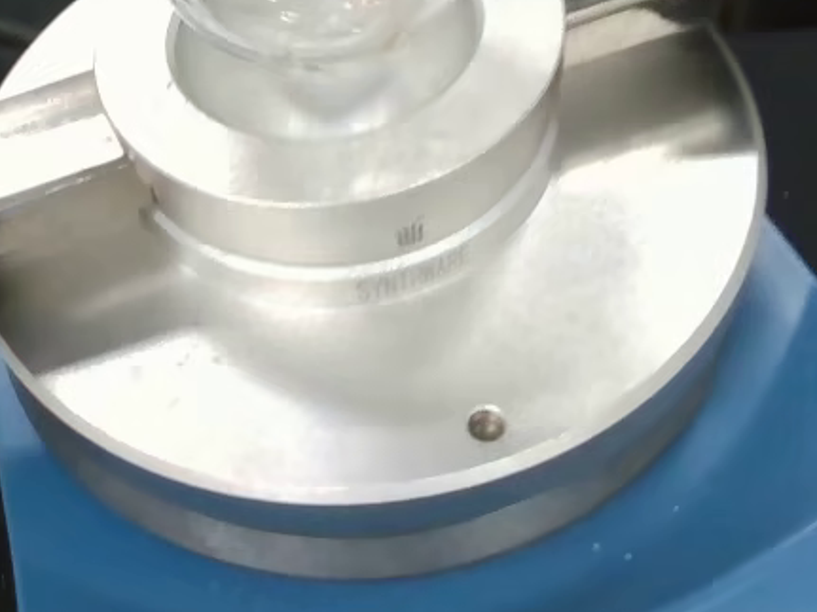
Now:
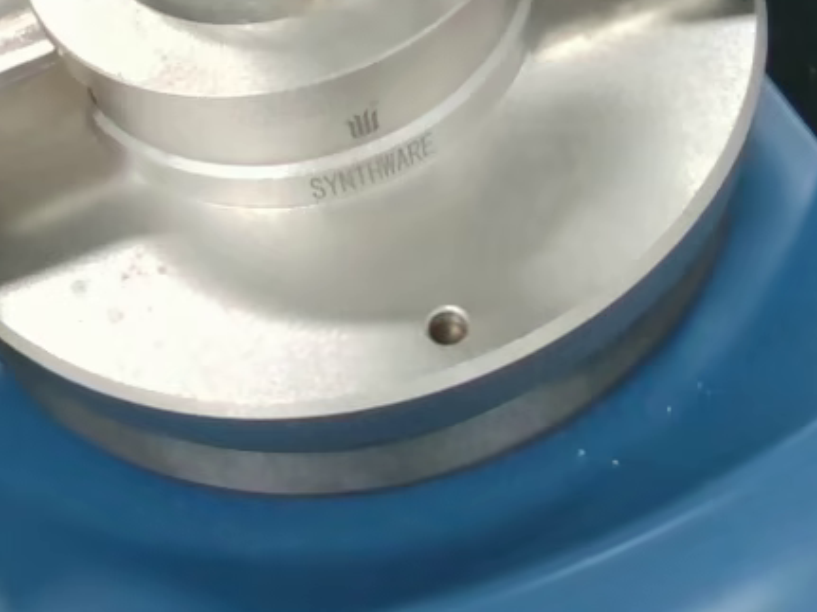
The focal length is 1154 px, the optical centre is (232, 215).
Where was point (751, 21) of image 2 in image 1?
[752, 158]
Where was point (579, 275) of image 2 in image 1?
[603, 382]
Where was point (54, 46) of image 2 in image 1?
[124, 150]
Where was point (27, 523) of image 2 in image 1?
[63, 602]
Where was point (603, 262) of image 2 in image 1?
[625, 371]
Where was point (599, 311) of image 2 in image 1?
[623, 416]
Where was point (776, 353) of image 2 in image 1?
[772, 461]
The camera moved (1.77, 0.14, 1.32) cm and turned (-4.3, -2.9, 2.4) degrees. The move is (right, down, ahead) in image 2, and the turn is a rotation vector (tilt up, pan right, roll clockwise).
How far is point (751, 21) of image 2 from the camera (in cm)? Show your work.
Same point in image 1: (752, 158)
Lens distortion: small
With the camera's turn undone = (752, 158) rotated by (4.3, 2.9, -2.4) degrees = (823, 44)
Parallax in x = 823 - 751 = 72 px
Pixels from centre = 823 - 232 = 591 px
Depth = (focal length * move right - pixels from centre * move ahead) / parallax = (1154 * 1.77 - 591 * 1.32) / 72 = (2042.58 - 780.12) / 72 = 1262.46 / 72 = 17.5 cm
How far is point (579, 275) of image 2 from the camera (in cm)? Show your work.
Same point in image 1: (603, 382)
Lens distortion: small
With the camera's turn undone = (603, 382) rotated by (4.3, 2.9, -2.4) degrees = (670, 280)
Parallax in x = 670 - 579 = 91 px
Pixels from centre = 670 - 232 = 438 px
Depth = (focal length * move right - pixels from centre * move ahead) / parallax = (1154 * 1.77 - 438 * 1.32) / 91 = (2042.58 - 578.16) / 91 = 1464.42 / 91 = 16.1 cm
